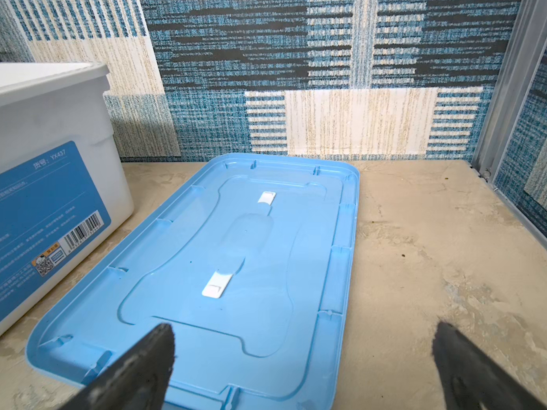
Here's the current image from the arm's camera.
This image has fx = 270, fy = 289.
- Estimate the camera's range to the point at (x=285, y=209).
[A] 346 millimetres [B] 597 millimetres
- A
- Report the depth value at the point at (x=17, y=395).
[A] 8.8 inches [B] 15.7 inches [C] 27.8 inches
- A
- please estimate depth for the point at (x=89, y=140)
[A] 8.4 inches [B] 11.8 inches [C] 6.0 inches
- B
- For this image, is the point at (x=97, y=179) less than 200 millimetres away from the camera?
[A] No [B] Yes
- A
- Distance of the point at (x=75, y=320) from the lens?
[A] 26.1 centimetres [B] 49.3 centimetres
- A
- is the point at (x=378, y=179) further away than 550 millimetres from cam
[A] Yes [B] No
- B
